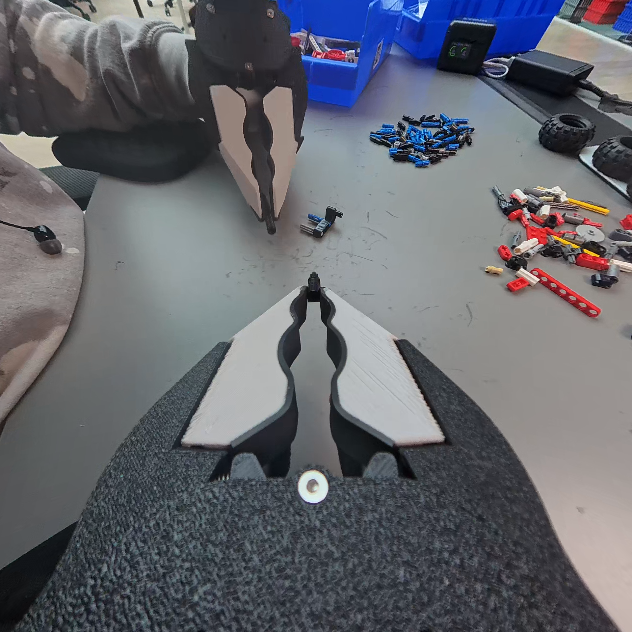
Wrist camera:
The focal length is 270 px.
the small black connector pin at pixel <313, 283> depth (from camera) (mm) = 145
the surface at <375, 71> distance from viewpoint (mm) = 455
closer to viewer the surface at <11, 513> vs the surface at <88, 284> = surface at <11, 513>
the surface at <603, 592> z distance from camera (mm) = 126
the surface at <375, 71> ↔ the surface at <88, 284> distance (mm) = 542
camera range to the surface at <15, 497> (mm) = 142
foreground pick, the surface at <332, 461> vs the surface at <146, 346> = surface at <332, 461>
the surface at <15, 497> ↔ the small black connector pin at pixel <313, 283> distance (mm) = 197
